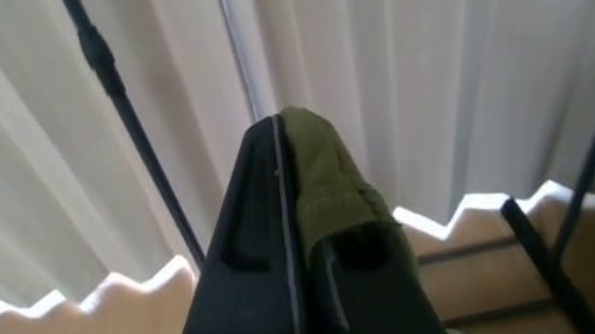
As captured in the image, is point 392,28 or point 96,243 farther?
point 96,243

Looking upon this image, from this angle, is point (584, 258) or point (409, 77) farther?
point (584, 258)

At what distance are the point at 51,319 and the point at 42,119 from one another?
28.33 inches

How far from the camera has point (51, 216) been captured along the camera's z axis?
1.059 metres

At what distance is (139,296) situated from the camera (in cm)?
126.7

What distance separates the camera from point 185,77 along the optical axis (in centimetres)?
84.5

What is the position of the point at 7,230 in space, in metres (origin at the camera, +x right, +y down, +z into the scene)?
(-0.690, 0.153, 1.030)

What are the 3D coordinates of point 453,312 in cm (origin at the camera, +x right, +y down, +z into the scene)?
(36.5, 34.0, 112.1)

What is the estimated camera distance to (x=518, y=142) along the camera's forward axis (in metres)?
1.105

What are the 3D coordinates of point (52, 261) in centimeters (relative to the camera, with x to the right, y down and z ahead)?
(-64.0, 24.9, 114.6)

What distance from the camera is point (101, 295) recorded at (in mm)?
1286

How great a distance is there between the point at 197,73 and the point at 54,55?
0.830 feet

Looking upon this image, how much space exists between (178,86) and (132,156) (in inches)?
8.65

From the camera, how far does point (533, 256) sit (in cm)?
118.0

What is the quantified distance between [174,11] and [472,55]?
21.67 inches

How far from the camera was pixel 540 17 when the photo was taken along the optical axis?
2.821ft

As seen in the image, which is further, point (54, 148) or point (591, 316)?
point (591, 316)

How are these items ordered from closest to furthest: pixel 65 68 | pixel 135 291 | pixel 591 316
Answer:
pixel 65 68 < pixel 591 316 < pixel 135 291

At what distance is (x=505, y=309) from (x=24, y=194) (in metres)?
1.129

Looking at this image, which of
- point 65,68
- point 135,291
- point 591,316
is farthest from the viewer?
point 135,291

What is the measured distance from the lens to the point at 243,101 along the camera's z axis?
865 millimetres

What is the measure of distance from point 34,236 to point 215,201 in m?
0.457

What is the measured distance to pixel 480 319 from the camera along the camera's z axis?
1.095m
